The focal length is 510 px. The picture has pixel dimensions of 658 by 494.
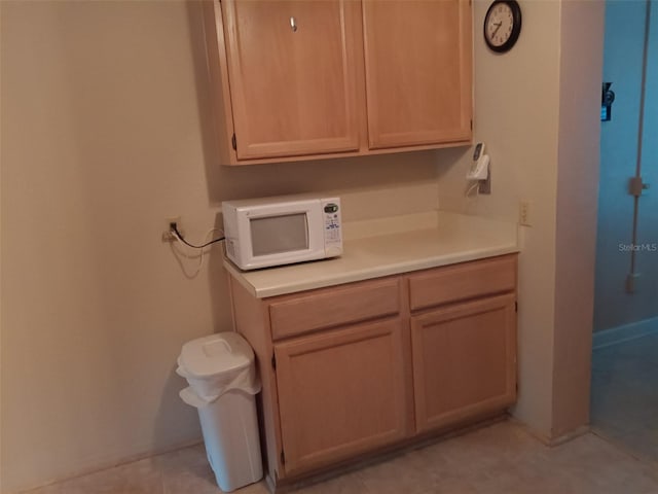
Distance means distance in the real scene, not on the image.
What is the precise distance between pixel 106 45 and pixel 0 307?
1162 mm

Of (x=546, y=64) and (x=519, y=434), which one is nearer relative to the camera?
(x=546, y=64)

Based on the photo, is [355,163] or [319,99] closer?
[319,99]

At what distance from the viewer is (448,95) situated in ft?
7.87

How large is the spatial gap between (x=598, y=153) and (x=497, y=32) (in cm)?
68

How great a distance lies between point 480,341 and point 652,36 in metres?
2.16

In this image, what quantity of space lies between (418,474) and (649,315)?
2.20 meters

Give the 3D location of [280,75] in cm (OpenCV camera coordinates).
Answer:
(-20, -69, 208)

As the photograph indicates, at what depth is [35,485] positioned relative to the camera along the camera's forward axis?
2.28 meters

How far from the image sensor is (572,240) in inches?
86.0

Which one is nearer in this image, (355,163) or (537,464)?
(537,464)

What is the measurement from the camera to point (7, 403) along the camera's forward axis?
2193 mm

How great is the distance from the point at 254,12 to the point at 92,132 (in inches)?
32.9

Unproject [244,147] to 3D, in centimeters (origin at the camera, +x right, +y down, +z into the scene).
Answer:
(-34, -40, 207)

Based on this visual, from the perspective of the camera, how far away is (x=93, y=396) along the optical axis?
2330 mm

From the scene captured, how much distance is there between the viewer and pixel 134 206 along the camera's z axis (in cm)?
226

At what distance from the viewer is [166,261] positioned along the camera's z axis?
2.35 meters

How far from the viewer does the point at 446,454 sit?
7.59ft

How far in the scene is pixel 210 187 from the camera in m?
2.37

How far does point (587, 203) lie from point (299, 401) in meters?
1.47

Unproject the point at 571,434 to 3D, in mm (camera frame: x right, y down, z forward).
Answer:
(1117, 866, 2371)
